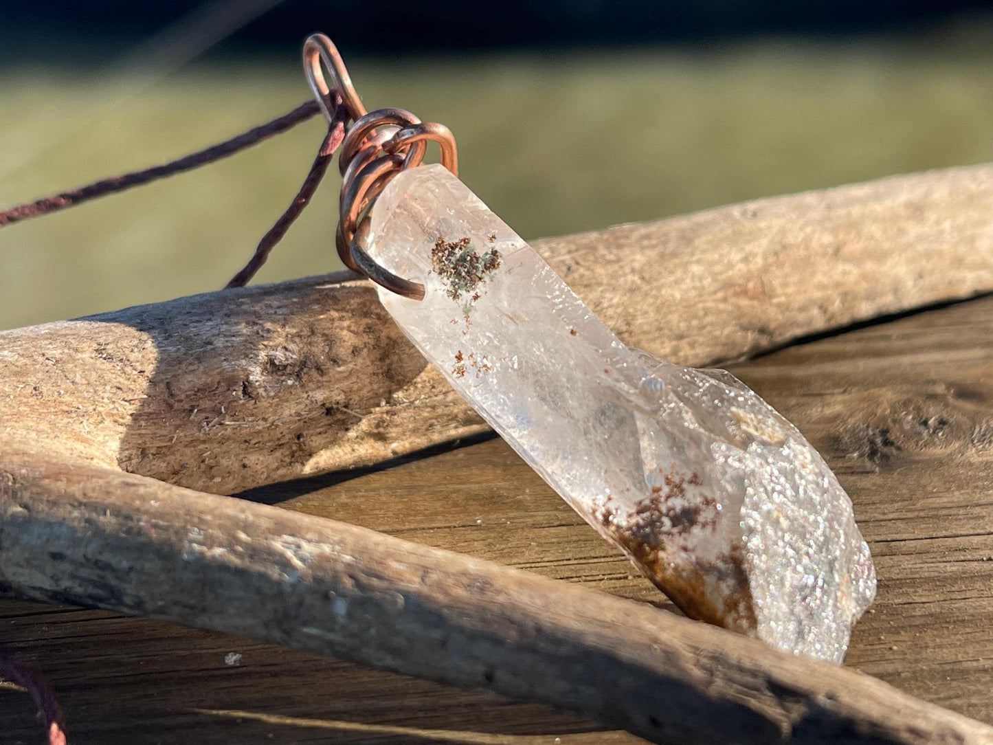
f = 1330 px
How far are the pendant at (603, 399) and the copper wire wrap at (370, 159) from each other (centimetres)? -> 2.6 cm
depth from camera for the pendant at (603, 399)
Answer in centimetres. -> 9.8 cm
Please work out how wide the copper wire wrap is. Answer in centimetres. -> 0.9 cm
